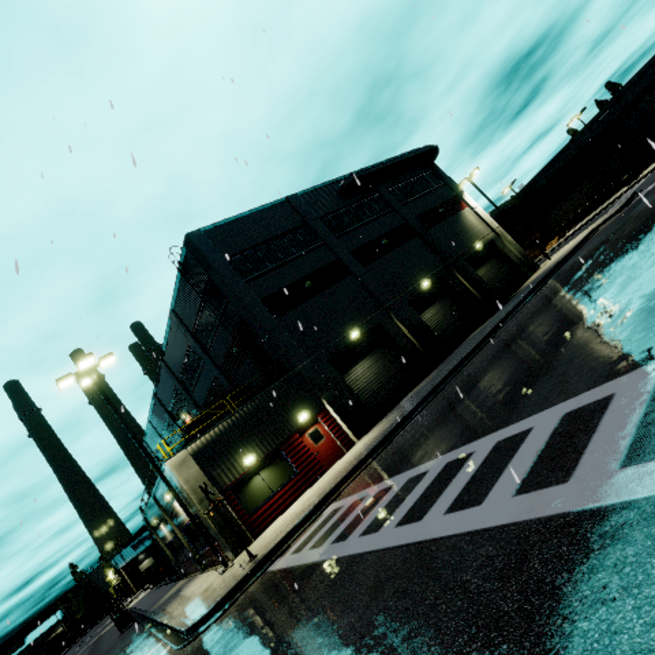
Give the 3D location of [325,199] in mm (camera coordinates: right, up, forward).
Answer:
(-236, 9094, 31374)

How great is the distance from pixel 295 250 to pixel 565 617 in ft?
84.9

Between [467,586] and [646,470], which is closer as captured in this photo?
[646,470]

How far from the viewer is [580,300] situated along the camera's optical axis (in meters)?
13.5

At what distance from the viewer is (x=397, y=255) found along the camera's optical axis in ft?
103

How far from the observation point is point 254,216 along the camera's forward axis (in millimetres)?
27741

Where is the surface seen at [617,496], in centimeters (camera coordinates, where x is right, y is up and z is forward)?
(259, -152, 404)

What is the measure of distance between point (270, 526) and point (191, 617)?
5.77 m

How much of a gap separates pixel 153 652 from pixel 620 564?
16.2m

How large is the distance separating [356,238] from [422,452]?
21565mm

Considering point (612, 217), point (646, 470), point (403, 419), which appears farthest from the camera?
point (612, 217)

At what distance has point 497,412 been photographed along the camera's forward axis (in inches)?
368

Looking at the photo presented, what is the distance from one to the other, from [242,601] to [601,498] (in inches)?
402

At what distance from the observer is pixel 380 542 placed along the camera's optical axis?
7518 mm

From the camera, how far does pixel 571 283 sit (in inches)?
727

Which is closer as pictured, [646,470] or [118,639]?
[646,470]

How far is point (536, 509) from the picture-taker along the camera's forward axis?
4816 mm

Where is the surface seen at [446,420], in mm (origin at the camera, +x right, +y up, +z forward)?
(3303, -2624, 12382)

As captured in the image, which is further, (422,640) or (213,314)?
(213,314)

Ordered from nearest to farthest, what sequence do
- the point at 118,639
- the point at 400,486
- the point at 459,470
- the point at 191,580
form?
the point at 459,470 < the point at 400,486 < the point at 191,580 < the point at 118,639

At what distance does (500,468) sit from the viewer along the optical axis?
6.56 metres

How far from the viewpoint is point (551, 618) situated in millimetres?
3305

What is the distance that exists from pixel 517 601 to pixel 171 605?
2127 centimetres
